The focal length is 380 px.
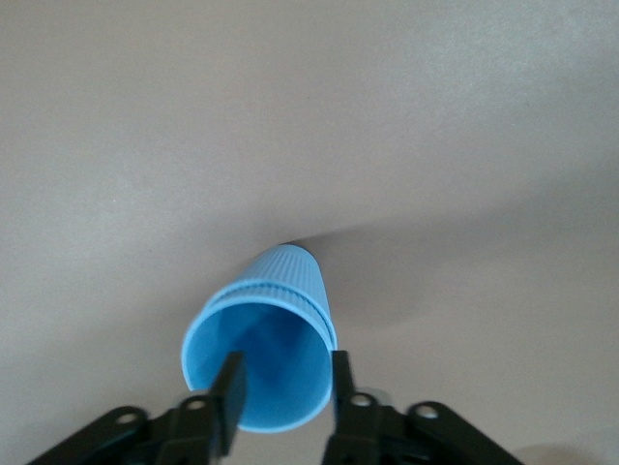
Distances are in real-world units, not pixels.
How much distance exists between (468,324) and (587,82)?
195 mm

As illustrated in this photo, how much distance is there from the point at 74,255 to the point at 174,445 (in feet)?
1.00

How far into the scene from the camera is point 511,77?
0.26 meters

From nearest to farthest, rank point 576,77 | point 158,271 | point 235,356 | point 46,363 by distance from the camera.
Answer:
point 235,356
point 576,77
point 158,271
point 46,363

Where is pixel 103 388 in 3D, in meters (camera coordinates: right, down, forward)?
(-0.207, 0.153, 0.367)

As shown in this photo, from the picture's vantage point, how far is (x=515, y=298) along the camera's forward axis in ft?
0.97

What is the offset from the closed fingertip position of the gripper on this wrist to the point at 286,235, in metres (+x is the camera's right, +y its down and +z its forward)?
(-0.010, -0.058, 0.144)

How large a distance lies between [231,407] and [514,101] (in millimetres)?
266

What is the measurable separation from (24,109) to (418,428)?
371 millimetres

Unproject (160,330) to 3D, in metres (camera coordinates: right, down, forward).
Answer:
(-0.140, 0.089, 0.343)

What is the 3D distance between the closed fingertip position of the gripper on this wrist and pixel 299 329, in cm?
10.0

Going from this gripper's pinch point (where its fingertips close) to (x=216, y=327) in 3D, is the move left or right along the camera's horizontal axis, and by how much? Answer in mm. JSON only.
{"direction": "left", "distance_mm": 41}

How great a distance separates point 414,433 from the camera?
0.10 meters

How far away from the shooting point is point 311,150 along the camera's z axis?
28.9 centimetres

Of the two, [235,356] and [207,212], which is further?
[207,212]

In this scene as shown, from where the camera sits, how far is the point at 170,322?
1.113ft

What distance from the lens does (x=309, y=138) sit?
0.941 feet

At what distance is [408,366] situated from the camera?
0.32 meters

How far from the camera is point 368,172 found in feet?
0.94

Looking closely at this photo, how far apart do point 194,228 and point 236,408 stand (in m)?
0.20

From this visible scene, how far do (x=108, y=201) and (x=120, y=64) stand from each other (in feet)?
0.36

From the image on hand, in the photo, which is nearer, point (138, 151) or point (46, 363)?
point (138, 151)

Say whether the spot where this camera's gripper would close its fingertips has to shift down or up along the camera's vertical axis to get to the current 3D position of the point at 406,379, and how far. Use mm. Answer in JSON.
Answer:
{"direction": "down", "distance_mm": 67}

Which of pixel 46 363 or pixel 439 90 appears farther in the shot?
pixel 46 363

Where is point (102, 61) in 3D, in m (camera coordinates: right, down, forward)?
(-0.164, -0.135, 0.290)

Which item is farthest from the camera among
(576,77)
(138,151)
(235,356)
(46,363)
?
(46,363)

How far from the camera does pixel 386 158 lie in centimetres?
28.4
